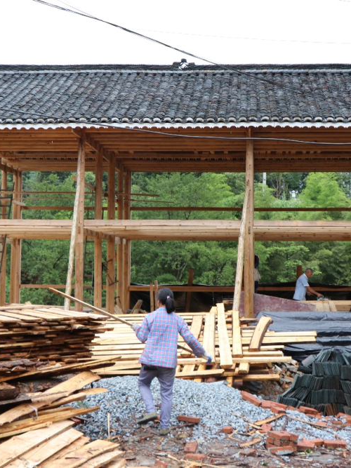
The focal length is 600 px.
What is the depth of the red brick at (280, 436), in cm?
729.3
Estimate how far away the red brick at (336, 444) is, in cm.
744.1
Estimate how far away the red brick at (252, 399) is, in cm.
892.2
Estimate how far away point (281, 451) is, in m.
7.074
